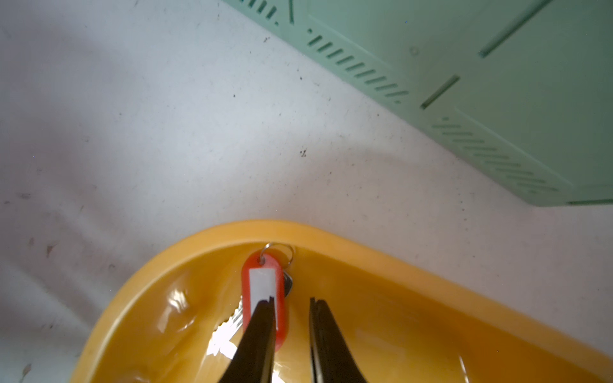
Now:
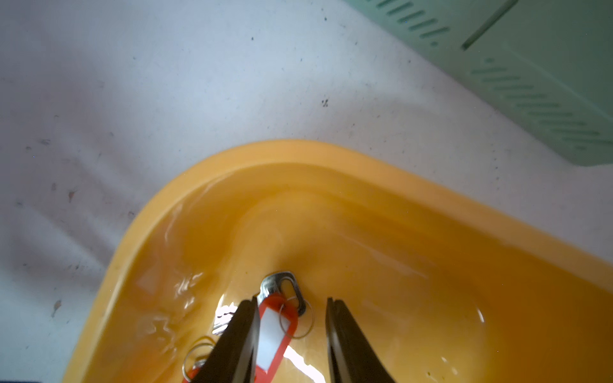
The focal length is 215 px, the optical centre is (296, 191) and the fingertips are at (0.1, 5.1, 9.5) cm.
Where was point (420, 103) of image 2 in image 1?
[390, 152]
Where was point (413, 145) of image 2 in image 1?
[387, 190]
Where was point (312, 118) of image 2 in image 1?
[292, 168]
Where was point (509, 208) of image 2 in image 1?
[478, 248]
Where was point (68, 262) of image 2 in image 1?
[42, 321]
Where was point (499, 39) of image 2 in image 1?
[450, 104]
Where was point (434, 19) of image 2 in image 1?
[395, 84]
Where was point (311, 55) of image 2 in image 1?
[289, 110]
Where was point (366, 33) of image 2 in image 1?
[338, 90]
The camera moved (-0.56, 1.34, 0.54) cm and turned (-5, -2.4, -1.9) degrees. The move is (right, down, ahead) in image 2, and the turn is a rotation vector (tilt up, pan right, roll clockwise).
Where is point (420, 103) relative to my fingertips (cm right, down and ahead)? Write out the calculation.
In image 1: (390, 152)
Lens distortion: small, but non-square pixels can throw off triangulation
Estimated depth ≈ 11.2 cm
Right of the camera ≈ 6.5 cm
Down from the camera ≈ -4.3 cm
Offset = (right, down, depth) − fingertips = (6.5, -4.3, 11.2) − (0.1, 5.1, 9.5) = (6.4, -9.4, 1.7) cm
Between the fingers? no
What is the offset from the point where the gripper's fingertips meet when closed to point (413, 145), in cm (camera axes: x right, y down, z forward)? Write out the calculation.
In image 1: (387, 190)
Lens distortion: small, but non-square pixels can throw off triangulation
Estimated depth ≈ 11.2 cm
Right of the camera ≈ 6.2 cm
Down from the camera ≈ -2.2 cm
Offset = (right, down, depth) − fingertips = (6.2, -2.2, 11.2) − (0.1, 5.1, 9.5) = (6.1, -7.3, 1.7) cm
Between the fingers? no
